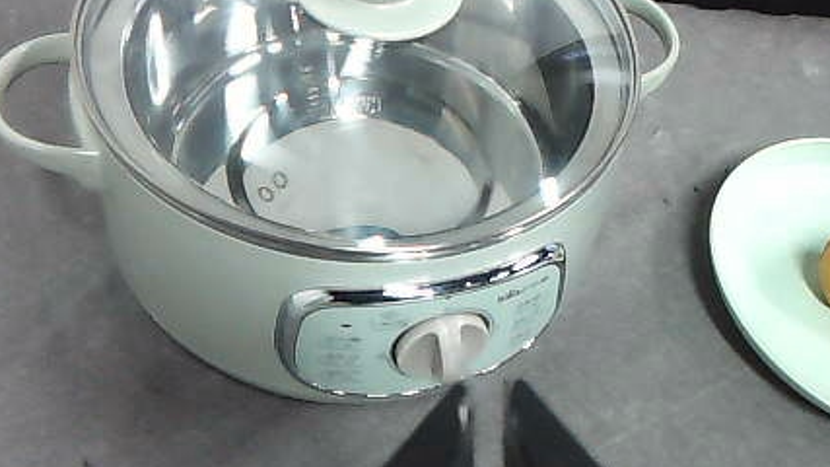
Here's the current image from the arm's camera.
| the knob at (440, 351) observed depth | 34.4 centimeters |
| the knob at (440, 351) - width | 3.7 centimeters |
